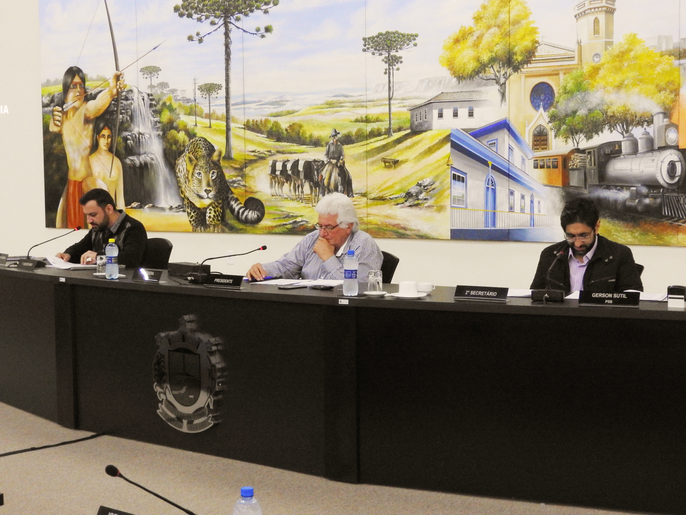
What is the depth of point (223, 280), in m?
5.766
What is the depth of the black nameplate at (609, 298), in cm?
480.3
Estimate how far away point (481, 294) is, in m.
5.097
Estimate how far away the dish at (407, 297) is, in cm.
520.6
